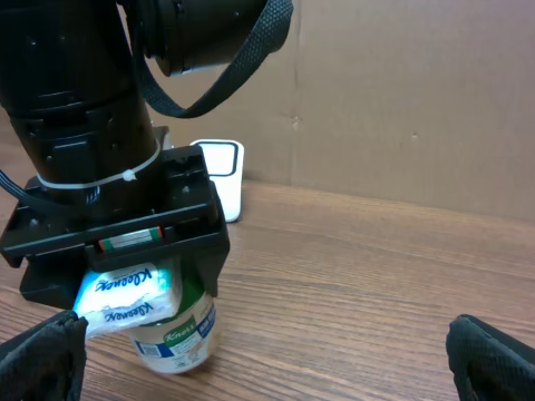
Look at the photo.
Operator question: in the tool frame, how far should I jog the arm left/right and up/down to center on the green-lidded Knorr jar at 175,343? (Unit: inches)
2.6 in left; 4.5 in down
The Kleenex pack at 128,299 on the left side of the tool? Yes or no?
yes
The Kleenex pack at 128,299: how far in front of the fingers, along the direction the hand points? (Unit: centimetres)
about 7.0 cm
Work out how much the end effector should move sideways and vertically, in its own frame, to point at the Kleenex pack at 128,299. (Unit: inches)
2.9 in left; 1.9 in down
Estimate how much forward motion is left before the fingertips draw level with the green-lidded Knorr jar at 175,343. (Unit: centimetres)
about 10.4 cm
